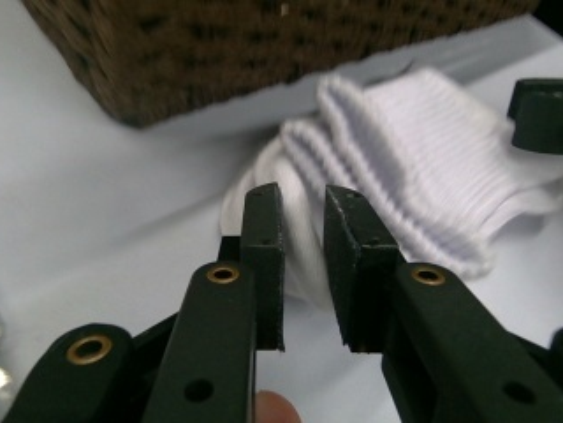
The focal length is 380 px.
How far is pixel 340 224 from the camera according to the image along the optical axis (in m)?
0.089

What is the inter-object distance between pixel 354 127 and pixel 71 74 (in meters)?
0.109

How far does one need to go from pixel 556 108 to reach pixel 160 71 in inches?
6.11

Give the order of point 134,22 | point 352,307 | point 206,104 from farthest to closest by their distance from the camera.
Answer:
point 206,104 → point 134,22 → point 352,307

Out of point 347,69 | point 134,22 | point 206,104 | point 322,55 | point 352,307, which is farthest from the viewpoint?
point 347,69

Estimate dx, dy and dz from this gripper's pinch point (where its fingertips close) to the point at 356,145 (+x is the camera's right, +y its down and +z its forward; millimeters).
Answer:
(21, -25, 21)

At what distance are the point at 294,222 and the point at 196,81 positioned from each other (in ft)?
0.228

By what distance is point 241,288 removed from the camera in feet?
0.225

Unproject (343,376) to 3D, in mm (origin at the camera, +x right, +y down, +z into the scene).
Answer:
(19, 50, 116)

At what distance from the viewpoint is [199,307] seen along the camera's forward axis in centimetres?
6.4

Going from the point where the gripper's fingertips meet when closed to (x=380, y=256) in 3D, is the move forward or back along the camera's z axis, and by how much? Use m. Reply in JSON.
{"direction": "back", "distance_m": 0.035}

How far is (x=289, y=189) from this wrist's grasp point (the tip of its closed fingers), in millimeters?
9

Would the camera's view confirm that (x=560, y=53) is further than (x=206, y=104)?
Yes

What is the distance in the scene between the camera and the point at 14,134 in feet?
0.397

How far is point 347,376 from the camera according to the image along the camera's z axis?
116 millimetres

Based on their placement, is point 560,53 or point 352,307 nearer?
point 352,307

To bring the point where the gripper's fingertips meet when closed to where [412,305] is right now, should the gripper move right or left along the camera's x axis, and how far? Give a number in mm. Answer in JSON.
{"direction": "right", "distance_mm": 18}

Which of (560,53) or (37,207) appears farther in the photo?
(560,53)

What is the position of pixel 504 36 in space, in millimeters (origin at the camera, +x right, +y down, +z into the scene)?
(174, -137, 305)

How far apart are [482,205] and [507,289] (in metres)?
0.036

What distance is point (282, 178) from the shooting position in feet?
0.380

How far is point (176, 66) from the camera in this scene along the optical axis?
0.128 m

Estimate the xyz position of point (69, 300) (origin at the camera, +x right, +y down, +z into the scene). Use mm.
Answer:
(-58, 24, 101)

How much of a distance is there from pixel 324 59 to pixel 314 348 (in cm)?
13.4

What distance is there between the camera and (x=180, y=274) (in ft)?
0.379

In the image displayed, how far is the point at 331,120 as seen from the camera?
13.3 cm
